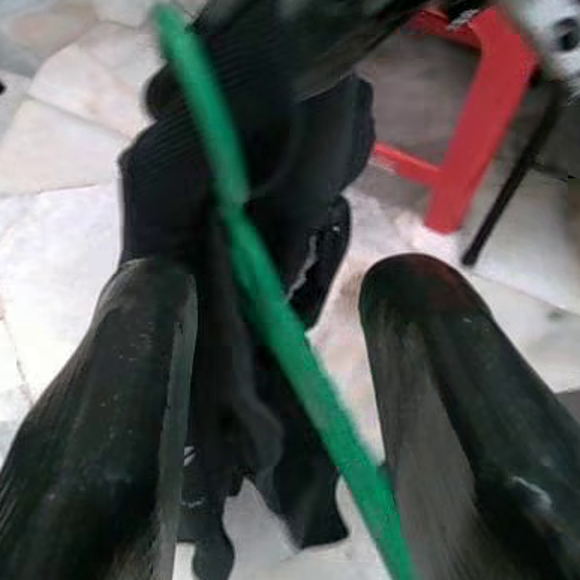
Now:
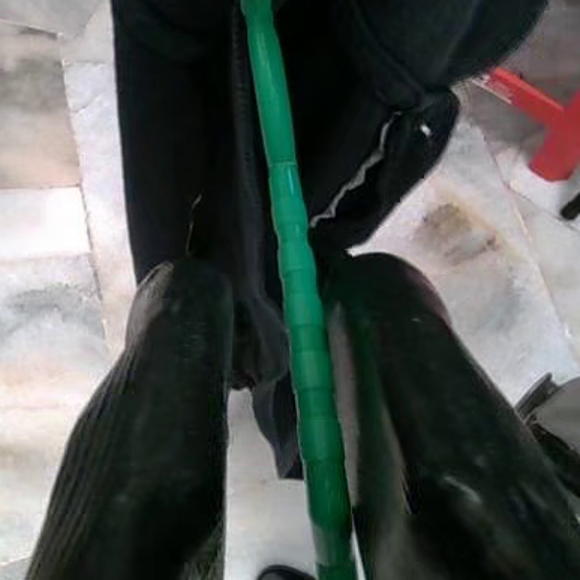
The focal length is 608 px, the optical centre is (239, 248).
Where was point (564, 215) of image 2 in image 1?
[465, 263]
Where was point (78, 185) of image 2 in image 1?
[1, 318]
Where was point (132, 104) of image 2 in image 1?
moved
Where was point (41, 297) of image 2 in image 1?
out of view
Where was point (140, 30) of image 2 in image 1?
moved
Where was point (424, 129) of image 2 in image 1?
moved
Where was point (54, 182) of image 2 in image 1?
out of view
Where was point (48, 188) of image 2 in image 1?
out of view
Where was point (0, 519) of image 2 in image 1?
out of view
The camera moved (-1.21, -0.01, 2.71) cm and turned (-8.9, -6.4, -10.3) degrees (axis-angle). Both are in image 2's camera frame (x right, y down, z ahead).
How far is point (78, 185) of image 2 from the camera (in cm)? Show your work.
Same point in image 1: (1, 318)
Lens distortion: small
Without the rotation = (1, 318) rotated by (8.9, 6.4, 10.3) degrees = (76, 187)
Parallax in x = 76 − 78 = -2 px, too small to triangulate
Depth by eye ≈ 91.7 cm
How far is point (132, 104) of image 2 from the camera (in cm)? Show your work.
Same point in image 1: it moved, so can't triangulate
Depth by eye ≈ 13.2 cm
